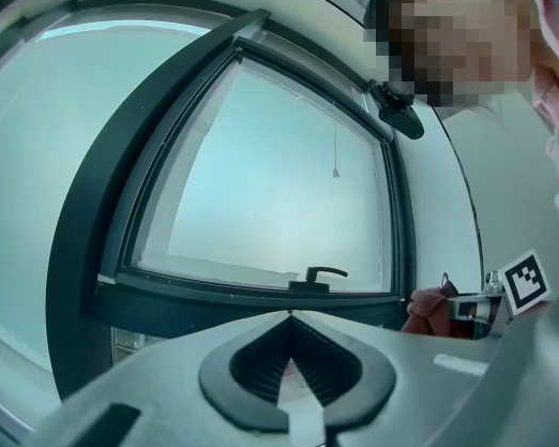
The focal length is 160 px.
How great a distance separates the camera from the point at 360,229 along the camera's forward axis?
0.560 metres

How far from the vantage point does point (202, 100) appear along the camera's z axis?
35.9 centimetres

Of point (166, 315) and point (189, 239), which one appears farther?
point (189, 239)

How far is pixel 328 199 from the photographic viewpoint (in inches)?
20.30

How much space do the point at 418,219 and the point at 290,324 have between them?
29.49 inches

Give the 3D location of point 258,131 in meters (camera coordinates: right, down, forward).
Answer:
(-0.064, -0.281, 0.460)

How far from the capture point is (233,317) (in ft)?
0.847

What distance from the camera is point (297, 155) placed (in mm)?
501

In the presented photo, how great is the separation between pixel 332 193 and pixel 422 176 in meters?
0.473

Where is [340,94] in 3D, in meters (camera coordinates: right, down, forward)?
(0.245, -0.539, 0.556)

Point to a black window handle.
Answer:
(310, 285)

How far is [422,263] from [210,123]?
2.873 ft

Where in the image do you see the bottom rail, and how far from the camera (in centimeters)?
[250, 306], 26.9 centimeters

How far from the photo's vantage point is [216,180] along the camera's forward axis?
374 millimetres

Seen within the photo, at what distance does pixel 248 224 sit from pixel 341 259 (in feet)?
1.008

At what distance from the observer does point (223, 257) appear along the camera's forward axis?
1.118 feet

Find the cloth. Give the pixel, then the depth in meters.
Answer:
(429,308), 0.156 meters

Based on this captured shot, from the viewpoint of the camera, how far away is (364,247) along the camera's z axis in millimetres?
554

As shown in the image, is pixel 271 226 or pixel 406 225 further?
pixel 406 225

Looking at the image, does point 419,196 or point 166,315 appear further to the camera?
point 419,196
